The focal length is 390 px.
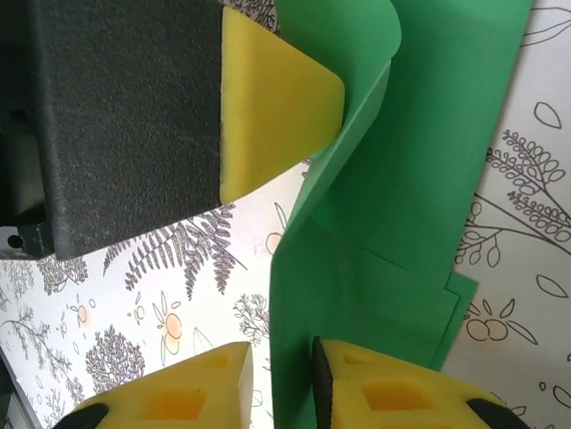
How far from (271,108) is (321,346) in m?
0.050

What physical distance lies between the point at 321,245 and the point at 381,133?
3.4 cm

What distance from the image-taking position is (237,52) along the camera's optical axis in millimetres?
68

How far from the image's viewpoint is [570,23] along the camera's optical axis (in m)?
0.081

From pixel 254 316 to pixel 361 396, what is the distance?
7.5 cm

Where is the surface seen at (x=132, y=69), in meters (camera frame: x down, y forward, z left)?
(-0.025, 0.066, 0.026)

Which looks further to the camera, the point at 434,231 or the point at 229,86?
the point at 434,231

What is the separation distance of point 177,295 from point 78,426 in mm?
106

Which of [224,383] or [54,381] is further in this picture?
[54,381]

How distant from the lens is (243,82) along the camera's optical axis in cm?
7.0

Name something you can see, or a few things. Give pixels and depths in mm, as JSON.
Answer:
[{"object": "paper", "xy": [428, 148], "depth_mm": 98}]

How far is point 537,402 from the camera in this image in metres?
0.087

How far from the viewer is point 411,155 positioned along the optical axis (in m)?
0.100

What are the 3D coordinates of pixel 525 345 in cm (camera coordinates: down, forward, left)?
(2.9, 8.8, -5.4)

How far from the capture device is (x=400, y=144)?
10.1cm

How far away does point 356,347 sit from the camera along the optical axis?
0.084 metres

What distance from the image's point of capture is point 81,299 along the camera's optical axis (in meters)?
0.214

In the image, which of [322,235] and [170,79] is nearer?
[170,79]
